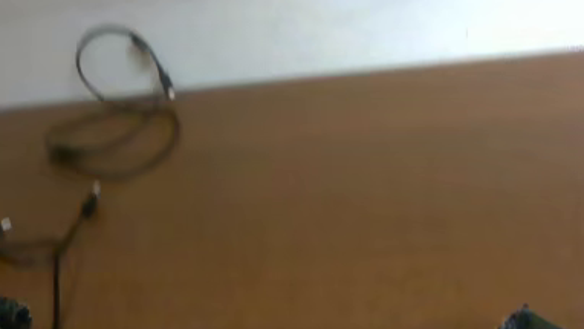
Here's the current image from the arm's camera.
- lens-to-pixel <188, 213> distance: 40.9 cm
- nearer to lens (pixel <335, 193> / pixel <304, 280>): Pixel <304, 280>
- camera proximity pixel <216, 75> vs pixel <120, 236>: Pixel <120, 236>
- measured depth of pixel <356, 236>: 36.1 cm
- spatial distance pixel <356, 236> to pixel <335, 193>: 5.6 cm
